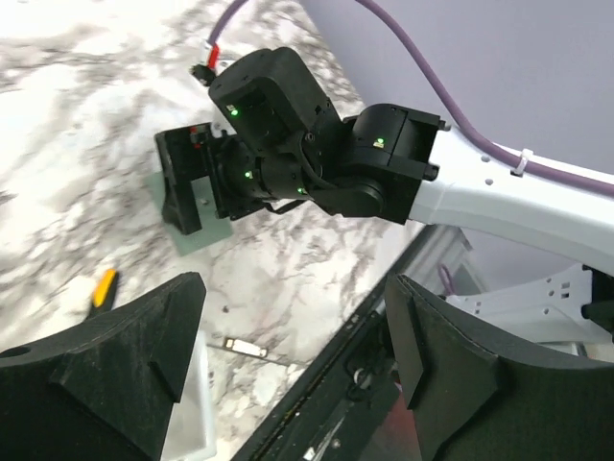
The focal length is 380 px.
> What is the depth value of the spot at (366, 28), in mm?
Roughly 658 mm from the viewpoint.
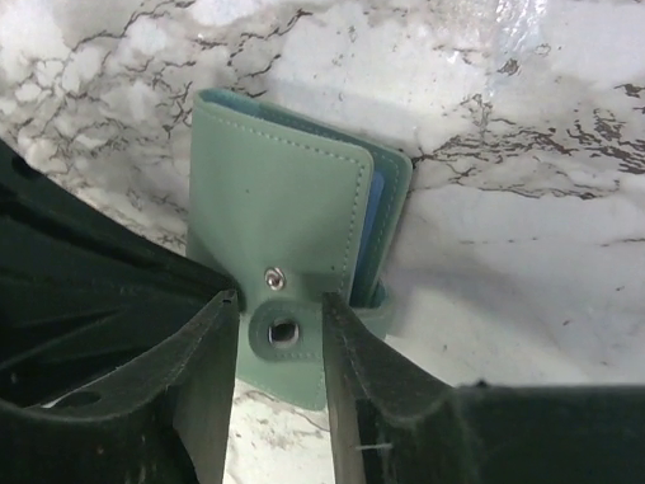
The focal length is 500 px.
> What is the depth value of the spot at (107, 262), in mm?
Roughly 145 mm from the viewpoint.
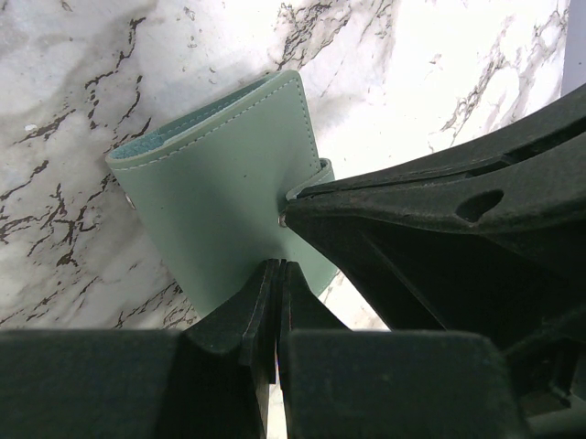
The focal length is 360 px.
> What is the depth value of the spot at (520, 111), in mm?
Roughly 349 mm from the viewpoint.
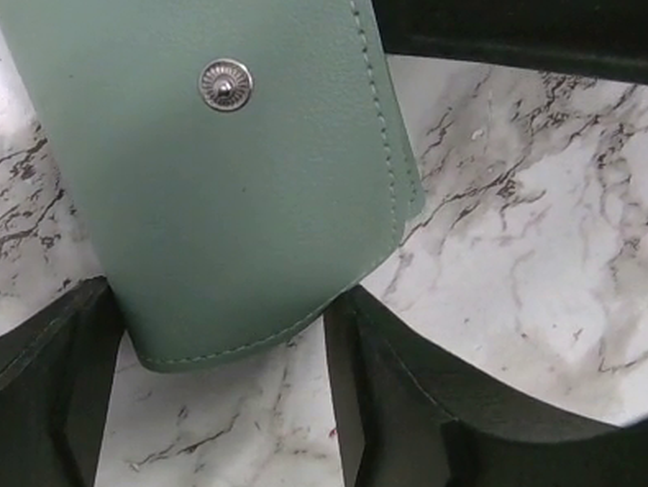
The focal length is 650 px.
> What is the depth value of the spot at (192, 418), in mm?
Roughly 164 mm from the viewpoint.
